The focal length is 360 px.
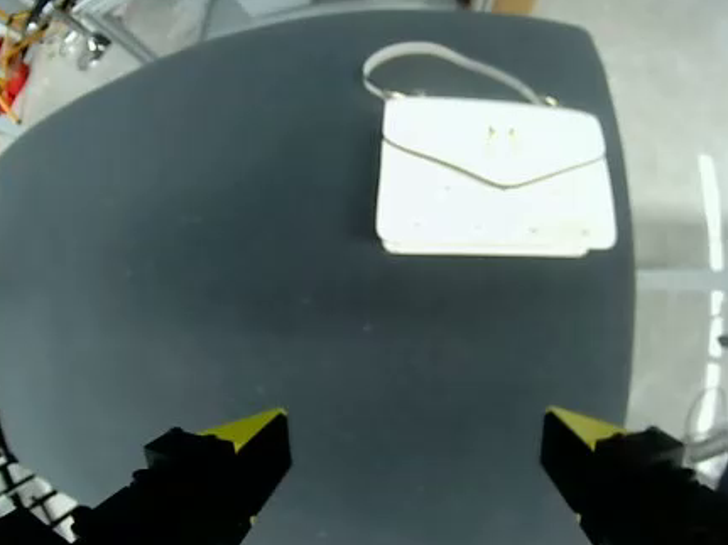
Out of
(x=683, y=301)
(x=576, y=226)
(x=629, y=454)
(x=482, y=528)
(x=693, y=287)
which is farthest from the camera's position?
(x=683, y=301)

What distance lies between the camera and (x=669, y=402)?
2.954 feet

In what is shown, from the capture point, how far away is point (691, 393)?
2.886 ft

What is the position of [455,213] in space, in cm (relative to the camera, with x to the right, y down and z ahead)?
(6.8, -4.5, 26.3)

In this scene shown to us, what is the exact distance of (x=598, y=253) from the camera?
301 mm

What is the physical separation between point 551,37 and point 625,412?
440 millimetres

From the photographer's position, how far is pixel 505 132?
259mm

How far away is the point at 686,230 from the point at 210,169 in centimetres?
142.0

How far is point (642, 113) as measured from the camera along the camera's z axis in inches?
36.06

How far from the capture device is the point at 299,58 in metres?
0.35

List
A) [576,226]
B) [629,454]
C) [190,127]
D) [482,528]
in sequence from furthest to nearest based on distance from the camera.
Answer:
1. [190,127]
2. [482,528]
3. [576,226]
4. [629,454]

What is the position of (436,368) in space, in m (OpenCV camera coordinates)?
(0.066, 0.090, 0.321)

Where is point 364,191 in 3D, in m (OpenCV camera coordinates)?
(-0.001, -0.077, 0.335)

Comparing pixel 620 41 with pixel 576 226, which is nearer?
pixel 576 226

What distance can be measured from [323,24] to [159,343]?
41.3 centimetres

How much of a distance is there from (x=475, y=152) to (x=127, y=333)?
433mm

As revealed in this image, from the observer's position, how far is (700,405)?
2.842 ft

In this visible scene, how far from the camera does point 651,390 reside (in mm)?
919

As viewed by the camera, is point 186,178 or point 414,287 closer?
point 414,287

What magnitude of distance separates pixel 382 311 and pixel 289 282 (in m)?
0.09

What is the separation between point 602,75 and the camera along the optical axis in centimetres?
30.2

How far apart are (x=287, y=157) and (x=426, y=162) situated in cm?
15.2

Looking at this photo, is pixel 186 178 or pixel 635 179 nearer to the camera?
pixel 186 178
